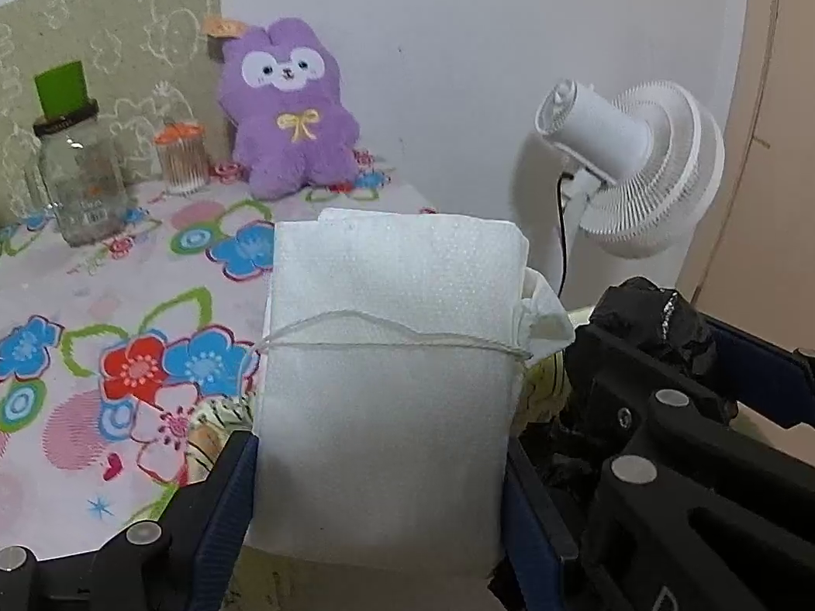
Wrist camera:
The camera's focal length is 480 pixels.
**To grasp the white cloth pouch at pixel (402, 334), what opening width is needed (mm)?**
61 mm

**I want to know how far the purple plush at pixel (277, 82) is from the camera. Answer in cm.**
45.0 cm

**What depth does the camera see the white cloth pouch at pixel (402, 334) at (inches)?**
4.2 in

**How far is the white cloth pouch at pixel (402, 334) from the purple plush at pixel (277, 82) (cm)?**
43.8 cm

